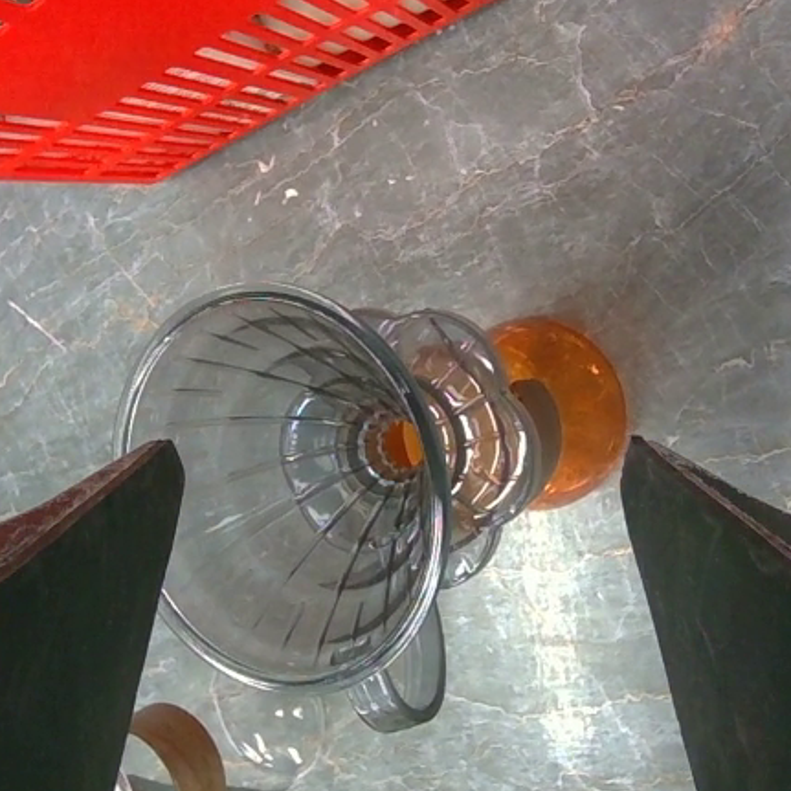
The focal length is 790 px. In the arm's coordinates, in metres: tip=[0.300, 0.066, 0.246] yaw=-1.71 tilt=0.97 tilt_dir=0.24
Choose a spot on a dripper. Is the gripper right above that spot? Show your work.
Dripper: at (259, 531)
Going straight down, the gripper lands at: (654, 395)
Offset right in the image ~ -0.085 m
Offset up in the image ~ -0.034 m
Image right, in the arm's axes = (cos(yaw), sin(yaw)) = (cos(-1.71), sin(-1.71)) = (-0.139, -0.990)
Image up, in the arm's axes = (-sin(yaw), cos(yaw)) = (0.990, -0.139)
Move = offset right * image right + offset up * image up = -0.085 * (-0.139, -0.990) + (-0.034) * (0.990, -0.139) = (-0.022, 0.089) m
Target = tip + move = (0.300, 0.066) + (-0.022, 0.089) = (0.278, 0.155) m
Length of the move = sqrt((-0.022)**2 + 0.089**2) = 0.092 m
Lined up (within 0.02 m)? 0.092 >= 0.02, so no
